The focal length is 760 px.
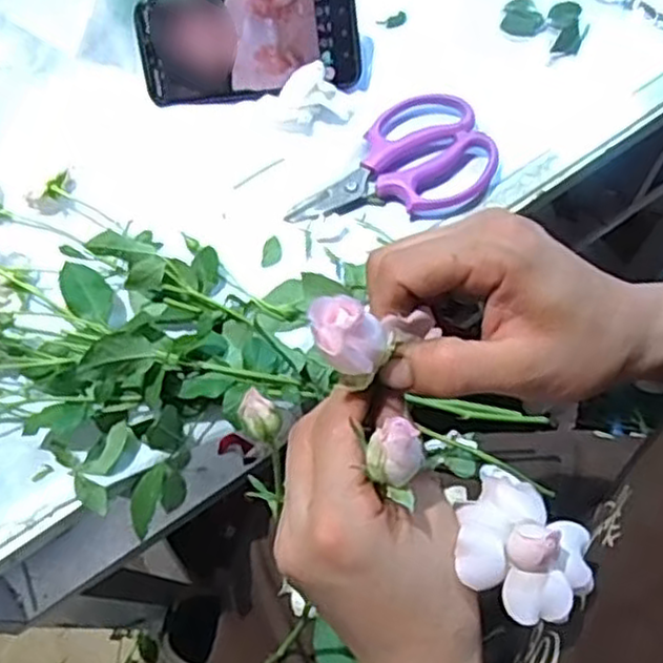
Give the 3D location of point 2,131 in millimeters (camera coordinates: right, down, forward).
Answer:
(-246, -148, 592)

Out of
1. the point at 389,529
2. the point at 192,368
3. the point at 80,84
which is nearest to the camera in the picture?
the point at 389,529

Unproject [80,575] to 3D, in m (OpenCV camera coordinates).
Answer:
(-0.211, 0.205, 0.631)

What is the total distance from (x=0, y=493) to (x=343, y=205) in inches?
11.83

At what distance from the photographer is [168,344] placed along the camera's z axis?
0.51m

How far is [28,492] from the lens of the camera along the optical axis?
0.49 meters

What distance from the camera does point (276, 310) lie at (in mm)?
524

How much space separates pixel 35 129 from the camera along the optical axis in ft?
1.92

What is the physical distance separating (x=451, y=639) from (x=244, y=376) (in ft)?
0.87

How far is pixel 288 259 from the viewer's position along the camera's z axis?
0.55 m

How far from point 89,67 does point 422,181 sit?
0.881 feet

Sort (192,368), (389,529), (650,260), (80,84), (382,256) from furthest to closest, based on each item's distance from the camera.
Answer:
1. (650,260)
2. (80,84)
3. (192,368)
4. (382,256)
5. (389,529)

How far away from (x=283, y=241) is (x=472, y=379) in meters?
0.31

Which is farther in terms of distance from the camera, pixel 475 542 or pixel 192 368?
pixel 192 368

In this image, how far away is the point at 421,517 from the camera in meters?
0.27

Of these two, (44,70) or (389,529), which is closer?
(389,529)

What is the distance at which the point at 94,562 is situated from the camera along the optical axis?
0.63 m

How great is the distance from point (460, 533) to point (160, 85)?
1.446 feet

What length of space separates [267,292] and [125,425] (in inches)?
5.22

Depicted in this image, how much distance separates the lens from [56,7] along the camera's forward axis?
0.59 m

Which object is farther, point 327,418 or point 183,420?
point 183,420

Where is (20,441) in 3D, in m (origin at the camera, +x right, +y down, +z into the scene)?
(-0.202, 0.072, 0.496)

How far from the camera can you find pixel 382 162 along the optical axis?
56.7 centimetres
